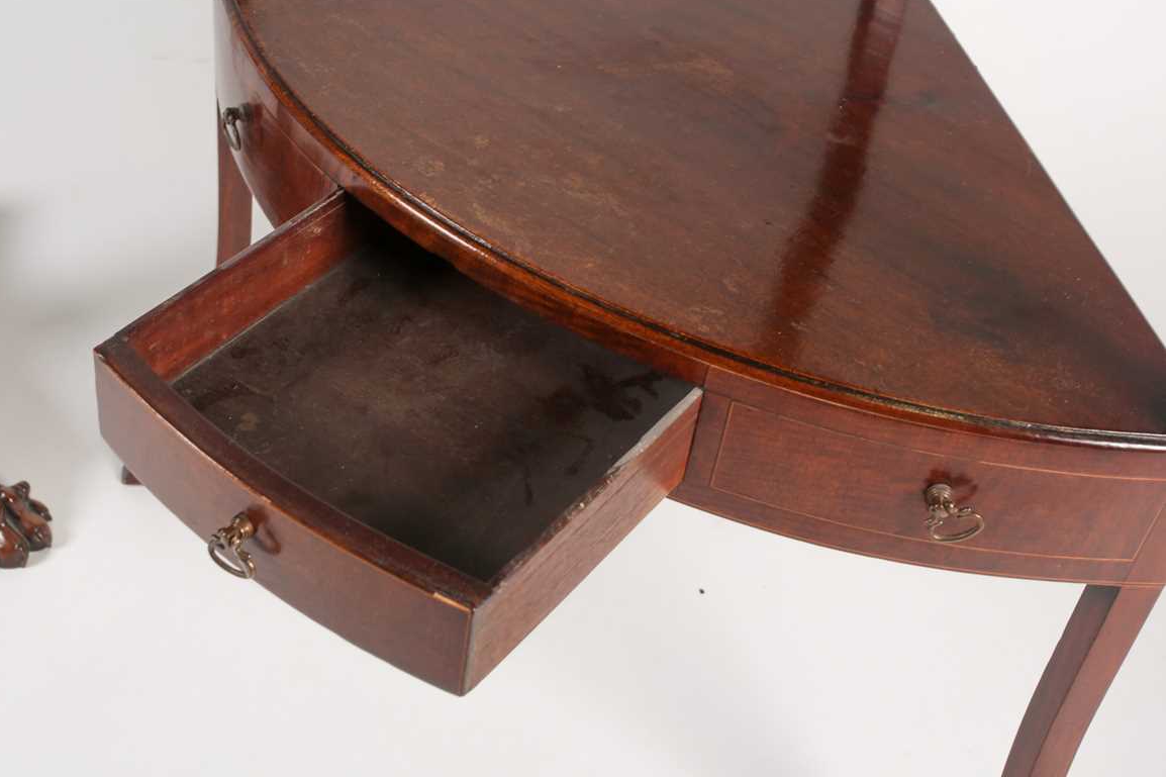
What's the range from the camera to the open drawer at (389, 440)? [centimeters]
About 117.7 centimeters.

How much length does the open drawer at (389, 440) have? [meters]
About 0.256 meters.

